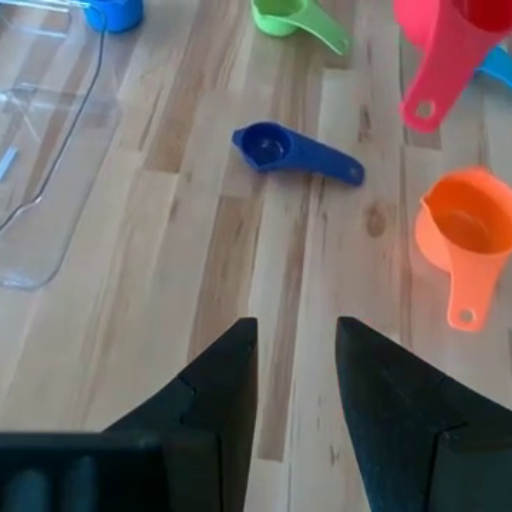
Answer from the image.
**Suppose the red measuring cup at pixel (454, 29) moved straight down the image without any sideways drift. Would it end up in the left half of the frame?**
No.

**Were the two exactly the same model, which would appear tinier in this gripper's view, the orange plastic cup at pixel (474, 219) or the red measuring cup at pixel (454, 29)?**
The orange plastic cup.

